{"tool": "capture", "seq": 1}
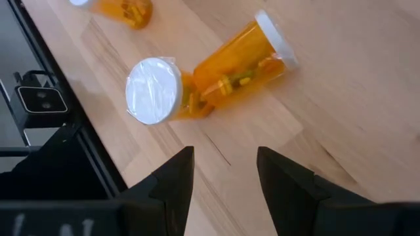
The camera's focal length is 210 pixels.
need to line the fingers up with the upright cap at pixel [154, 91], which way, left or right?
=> That's left.
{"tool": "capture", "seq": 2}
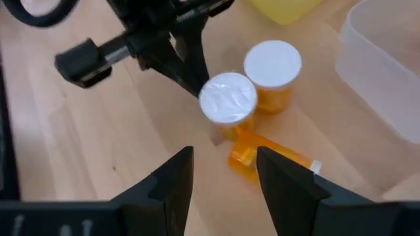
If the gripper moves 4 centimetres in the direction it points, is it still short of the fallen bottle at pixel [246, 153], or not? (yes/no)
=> Yes
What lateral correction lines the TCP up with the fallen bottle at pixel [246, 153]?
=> It comes to 2.2 centimetres to the right.
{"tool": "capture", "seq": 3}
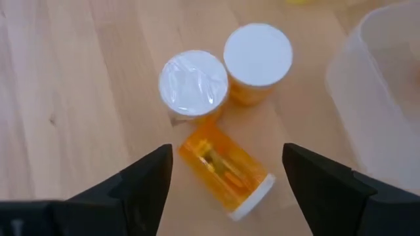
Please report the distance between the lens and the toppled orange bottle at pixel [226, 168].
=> Close to 15.9 centimetres.
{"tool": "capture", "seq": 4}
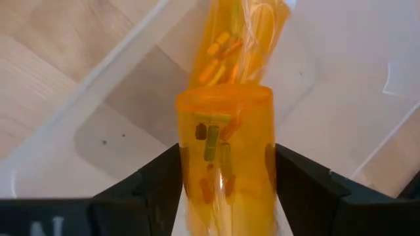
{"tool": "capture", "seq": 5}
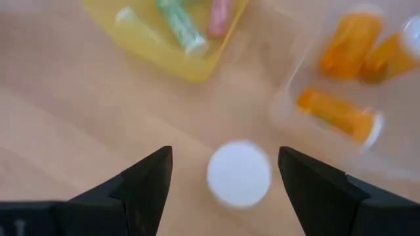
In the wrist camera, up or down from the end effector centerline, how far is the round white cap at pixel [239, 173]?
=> Jog 3.3 centimetres down.
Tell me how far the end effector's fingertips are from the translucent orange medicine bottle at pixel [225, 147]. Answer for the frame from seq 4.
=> About 2.1 centimetres from the translucent orange medicine bottle at pixel [225, 147].
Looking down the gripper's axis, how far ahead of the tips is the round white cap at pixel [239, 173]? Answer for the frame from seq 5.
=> 2.9 centimetres along the approach axis.
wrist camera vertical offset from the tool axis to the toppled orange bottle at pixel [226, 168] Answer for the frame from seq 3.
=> Just 3.6 centimetres down.
